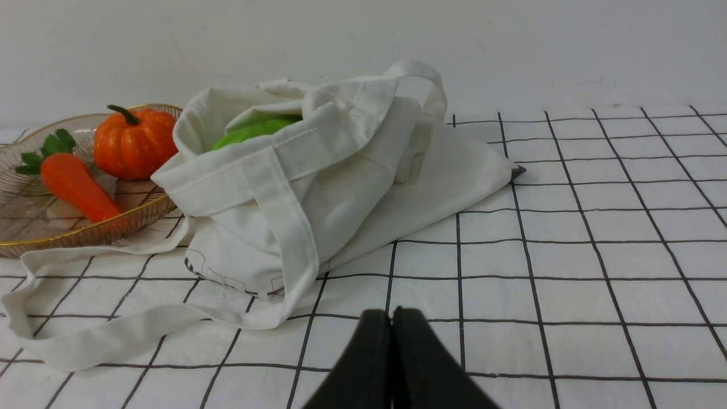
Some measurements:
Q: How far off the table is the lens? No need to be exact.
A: roughly 252 millimetres
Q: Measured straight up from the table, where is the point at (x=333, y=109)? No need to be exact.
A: roughly 100 millimetres
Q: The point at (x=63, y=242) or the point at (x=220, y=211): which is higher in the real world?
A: the point at (x=220, y=211)
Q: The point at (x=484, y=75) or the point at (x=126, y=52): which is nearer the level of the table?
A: the point at (x=484, y=75)
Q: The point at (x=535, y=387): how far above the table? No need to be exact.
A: roughly 0 millimetres
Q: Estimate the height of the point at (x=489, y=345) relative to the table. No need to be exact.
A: roughly 0 millimetres
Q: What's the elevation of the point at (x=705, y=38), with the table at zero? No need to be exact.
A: roughly 67 millimetres
